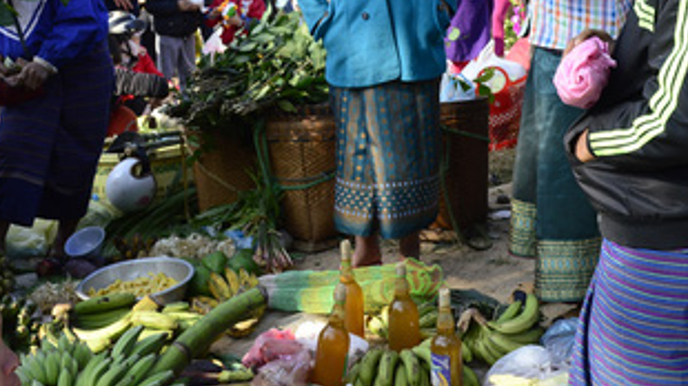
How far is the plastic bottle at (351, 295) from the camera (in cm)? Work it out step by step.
Endpoints: (345, 239), (358, 336)
Physical size ≈ 37.8 cm
Size in pixels = √((358 - 345)² + (336 - 239)²) = 98 px
Focal length ≈ 1100 px
Distance from the camera = focal length · physical size / size in pixels = 1100 · 37.8 / 98 = 424.3 cm
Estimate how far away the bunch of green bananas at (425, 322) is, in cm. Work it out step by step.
Endpoints: (367, 323), (435, 319)
Physical size ≈ 27.7 cm
Size in pixels = √((435 - 367)² + (323 - 319)²) = 68 px
Distance from the camera = focal length · physical size / size in pixels = 1100 · 27.7 / 68 = 448.1 cm
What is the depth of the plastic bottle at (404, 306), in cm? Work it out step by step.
Endpoints: (402, 262), (401, 350)
Physical size ≈ 32.9 cm
Size in pixels = √((402 - 401)² + (350 - 262)²) = 88 px
Distance from the camera = focal length · physical size / size in pixels = 1100 · 32.9 / 88 = 411.2 cm
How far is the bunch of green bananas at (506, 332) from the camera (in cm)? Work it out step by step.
Endpoints: (462, 342), (542, 315)
Physical size ≈ 31.9 cm
Size in pixels = √((542 - 462)² + (342 - 315)²) = 84 px
Distance from the camera = focal length · physical size / size in pixels = 1100 · 31.9 / 84 = 417.7 cm
